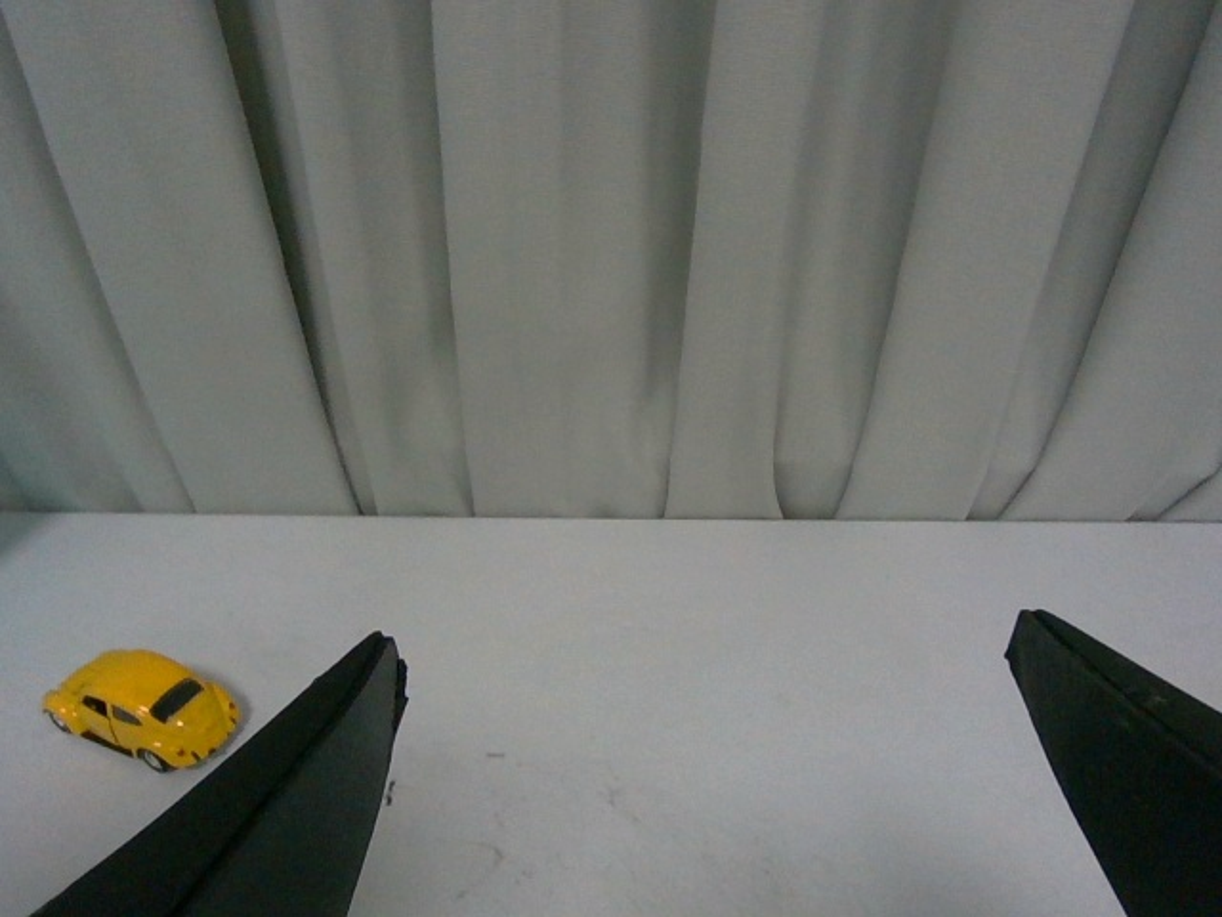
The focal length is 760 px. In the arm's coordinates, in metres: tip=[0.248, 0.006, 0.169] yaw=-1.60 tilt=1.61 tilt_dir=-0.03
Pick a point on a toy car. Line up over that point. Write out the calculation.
Toy car: at (134, 702)
Where the gripper would land: below the picture
Error right in the picture ≈ -0.245 m
Error up in the picture ≈ 0.195 m
Picture right, in the arm's axes = (cos(yaw), sin(yaw)) = (cos(-1.60), sin(-1.60)) = (-0.029, -1.000)
Picture up, in the arm's axes = (-sin(yaw), cos(yaw)) = (1.000, -0.029)
Move = error right · picture right + error up · picture up = -0.245 · (-0.029, -1.000) + 0.195 · (1.000, -0.029) = (0.202, 0.239) m
Goal = tip + move = (0.248, 0.006) + (0.202, 0.239) = (0.450, 0.245) m
Distance to move = √(0.202² + 0.239²) = 0.313 m
Lined up already (within 0.02 m)? 0.313 ≥ 0.02, so no
